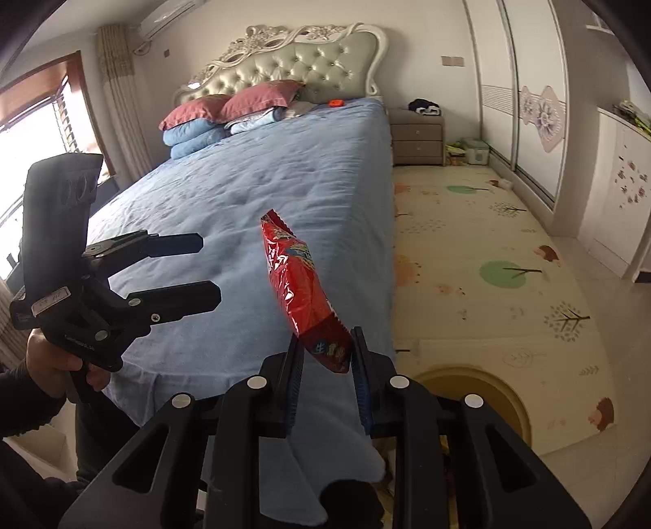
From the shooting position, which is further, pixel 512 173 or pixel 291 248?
pixel 512 173

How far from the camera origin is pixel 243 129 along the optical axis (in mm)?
1547

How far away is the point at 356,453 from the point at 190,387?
0.424ft

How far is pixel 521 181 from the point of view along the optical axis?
1094 mm

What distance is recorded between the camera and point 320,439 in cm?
13.1

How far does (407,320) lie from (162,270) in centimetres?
68.5

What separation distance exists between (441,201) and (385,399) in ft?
4.567

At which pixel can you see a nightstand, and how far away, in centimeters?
(417, 136), 152.4 centimeters

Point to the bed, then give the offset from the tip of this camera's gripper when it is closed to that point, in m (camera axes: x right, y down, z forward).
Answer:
(305, 171), offset (-0.036, -0.228, 0.313)

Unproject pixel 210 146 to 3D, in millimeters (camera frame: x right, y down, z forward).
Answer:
(-783, -878, 1437)

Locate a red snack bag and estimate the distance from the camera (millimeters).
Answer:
(297, 281), 106 millimeters

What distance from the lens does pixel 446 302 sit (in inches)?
30.00

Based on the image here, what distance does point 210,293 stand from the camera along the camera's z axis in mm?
126

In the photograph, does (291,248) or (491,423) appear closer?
(491,423)

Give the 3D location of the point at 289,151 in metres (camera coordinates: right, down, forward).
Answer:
(-0.091, -0.320, 0.600)

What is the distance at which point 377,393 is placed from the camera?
73 mm

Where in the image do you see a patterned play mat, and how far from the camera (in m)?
[488, 252], 0.883 m

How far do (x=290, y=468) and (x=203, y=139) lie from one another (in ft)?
6.830

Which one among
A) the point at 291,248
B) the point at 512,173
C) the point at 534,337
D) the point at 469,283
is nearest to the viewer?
the point at 291,248

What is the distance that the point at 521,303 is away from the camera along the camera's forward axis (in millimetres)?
672

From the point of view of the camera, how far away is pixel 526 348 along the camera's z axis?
555 mm
